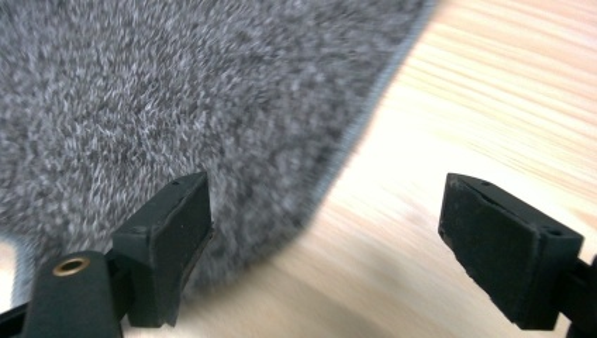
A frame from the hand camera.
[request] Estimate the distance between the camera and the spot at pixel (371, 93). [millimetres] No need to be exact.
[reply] 159mm
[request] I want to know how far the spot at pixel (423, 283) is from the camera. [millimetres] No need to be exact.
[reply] 120mm
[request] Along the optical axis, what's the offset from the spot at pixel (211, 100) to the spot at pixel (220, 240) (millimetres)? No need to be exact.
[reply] -30mm
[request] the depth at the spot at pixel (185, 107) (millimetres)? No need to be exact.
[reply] 157mm
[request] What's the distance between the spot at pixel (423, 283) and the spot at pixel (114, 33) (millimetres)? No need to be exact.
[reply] 211mm
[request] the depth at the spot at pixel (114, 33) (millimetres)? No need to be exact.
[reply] 181mm
